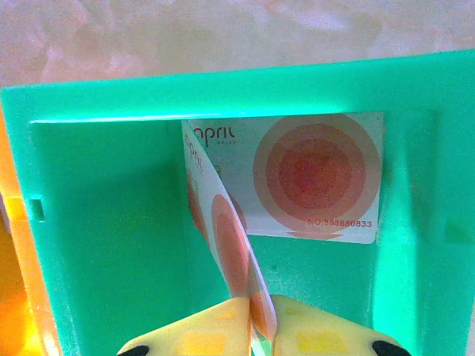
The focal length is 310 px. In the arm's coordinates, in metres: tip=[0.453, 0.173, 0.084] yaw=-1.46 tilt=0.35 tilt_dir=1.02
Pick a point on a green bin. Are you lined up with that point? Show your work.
Green bin: at (103, 198)
Spot straight below the gripper: (292, 240)
Error right in the picture: about -0.059 m
Error up in the picture: about 0.030 m
Picture right, in the arm's axes = (cos(yaw), sin(yaw)) = (cos(-1.46), sin(-1.46)) = (0.111, -0.994)
Picture up, in the arm's axes = (-sin(yaw), cos(yaw)) = (0.994, 0.111)
Move = error right * picture right + error up * picture up = -0.059 * (0.111, -0.994) + 0.030 * (0.994, 0.111) = (0.023, 0.062) m
Target = tip + move = (0.453, 0.173) + (0.023, 0.062) = (0.476, 0.235) m
Distance to move = sqrt(0.023^2 + 0.062^2) = 0.066 m
Lined up (within 0.02 m)? 0.066 >= 0.02, so no
